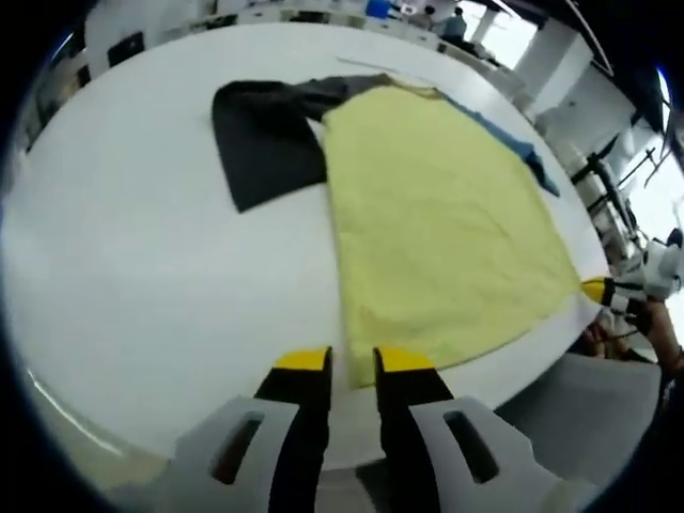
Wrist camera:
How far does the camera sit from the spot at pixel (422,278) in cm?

15.8 centimetres.

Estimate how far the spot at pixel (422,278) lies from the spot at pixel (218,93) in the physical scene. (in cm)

27.9 centimetres.

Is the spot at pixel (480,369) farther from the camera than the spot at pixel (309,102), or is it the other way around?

The spot at pixel (309,102).

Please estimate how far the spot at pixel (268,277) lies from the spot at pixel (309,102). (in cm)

19.6 centimetres.

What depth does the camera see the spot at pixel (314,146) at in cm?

18.9 centimetres.

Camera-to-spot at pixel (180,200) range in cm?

14.3 centimetres.

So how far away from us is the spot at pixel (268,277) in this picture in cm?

13.7 centimetres.

